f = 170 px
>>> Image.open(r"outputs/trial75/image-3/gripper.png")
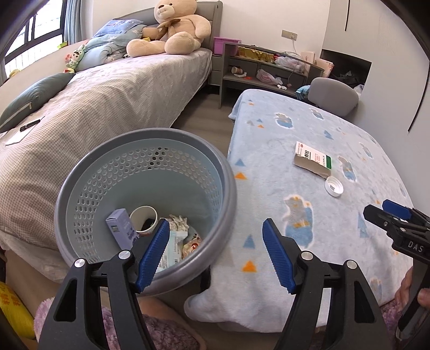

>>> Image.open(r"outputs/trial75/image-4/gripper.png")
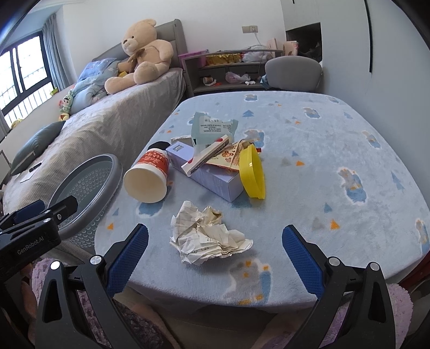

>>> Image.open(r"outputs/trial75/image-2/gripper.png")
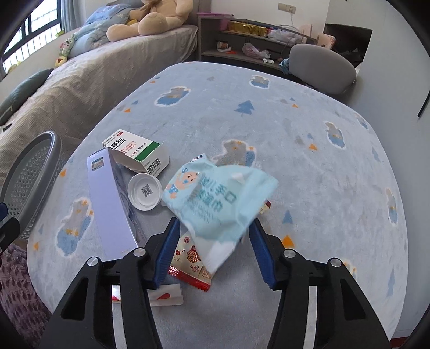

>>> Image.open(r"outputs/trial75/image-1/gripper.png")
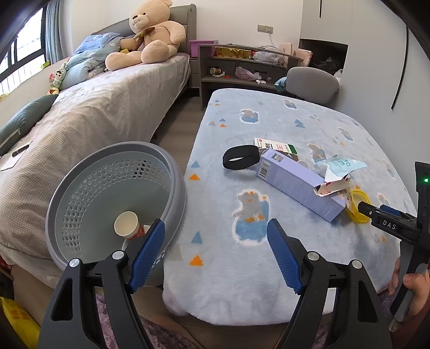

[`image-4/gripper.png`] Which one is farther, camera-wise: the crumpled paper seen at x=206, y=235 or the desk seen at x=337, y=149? Looks like the desk.
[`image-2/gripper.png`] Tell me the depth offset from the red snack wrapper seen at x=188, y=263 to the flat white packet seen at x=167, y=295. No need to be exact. Approximately -1 in.
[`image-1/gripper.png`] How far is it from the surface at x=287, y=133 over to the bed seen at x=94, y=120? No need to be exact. My estimate is 24 in.
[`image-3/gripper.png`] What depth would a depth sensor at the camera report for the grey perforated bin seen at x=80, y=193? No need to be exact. Close to 8 in.
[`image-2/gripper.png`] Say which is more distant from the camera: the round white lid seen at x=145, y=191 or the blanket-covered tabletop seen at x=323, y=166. It would be the blanket-covered tabletop.
